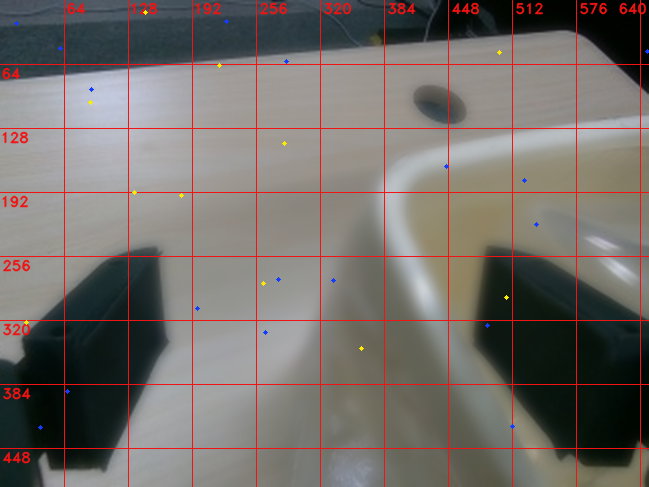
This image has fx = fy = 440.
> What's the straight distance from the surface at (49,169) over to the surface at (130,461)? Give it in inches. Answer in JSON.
{"answer_in": 7.5}
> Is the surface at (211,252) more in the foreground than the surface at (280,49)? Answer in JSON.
{"answer": true}
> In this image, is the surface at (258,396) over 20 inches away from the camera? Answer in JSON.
{"answer": false}
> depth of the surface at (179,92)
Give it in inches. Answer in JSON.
{"answer_in": 13.3}
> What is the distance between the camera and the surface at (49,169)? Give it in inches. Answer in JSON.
{"answer_in": 10.7}
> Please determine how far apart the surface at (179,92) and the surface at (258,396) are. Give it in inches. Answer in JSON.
{"answer_in": 9.4}
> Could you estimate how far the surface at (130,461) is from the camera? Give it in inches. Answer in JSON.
{"answer_in": 7.9}
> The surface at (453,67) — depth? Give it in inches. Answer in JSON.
{"answer_in": 17.3}
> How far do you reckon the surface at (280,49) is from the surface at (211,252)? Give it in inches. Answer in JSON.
{"answer_in": 57.5}
